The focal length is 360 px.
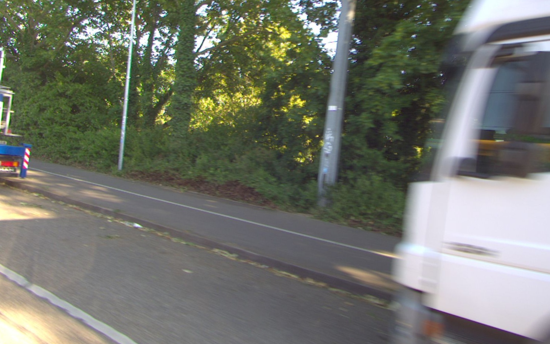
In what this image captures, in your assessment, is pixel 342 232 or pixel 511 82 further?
pixel 342 232

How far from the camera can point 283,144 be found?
14.5 metres

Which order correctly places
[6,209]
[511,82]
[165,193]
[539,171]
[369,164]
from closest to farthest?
[539,171] → [511,82] → [6,209] → [369,164] → [165,193]

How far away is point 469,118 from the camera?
7.18 ft

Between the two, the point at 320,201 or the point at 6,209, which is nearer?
the point at 6,209

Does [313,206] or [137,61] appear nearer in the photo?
[313,206]

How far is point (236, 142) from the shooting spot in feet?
46.3

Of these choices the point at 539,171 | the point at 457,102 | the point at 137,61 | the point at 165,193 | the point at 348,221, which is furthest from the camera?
the point at 137,61

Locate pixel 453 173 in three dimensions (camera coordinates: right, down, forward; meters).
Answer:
(1.08, 0.01, 2.16)

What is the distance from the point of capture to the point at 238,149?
41.3 ft

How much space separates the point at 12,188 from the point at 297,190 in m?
7.65

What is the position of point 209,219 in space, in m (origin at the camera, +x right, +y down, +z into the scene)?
(-1.40, 0.98, 7.82)

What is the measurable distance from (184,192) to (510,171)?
10.2 meters

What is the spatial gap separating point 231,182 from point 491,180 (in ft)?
30.8

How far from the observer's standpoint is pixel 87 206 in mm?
8171

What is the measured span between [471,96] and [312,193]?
7753 mm

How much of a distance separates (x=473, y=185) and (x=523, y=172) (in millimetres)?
270

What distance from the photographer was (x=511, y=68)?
2094 millimetres

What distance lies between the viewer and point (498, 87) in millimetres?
2147

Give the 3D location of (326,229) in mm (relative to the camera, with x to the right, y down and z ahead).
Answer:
(1155, 1228, 8098)

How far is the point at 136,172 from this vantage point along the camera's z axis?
13.1 meters

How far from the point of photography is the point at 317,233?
7.62m

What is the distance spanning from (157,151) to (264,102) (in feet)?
15.7
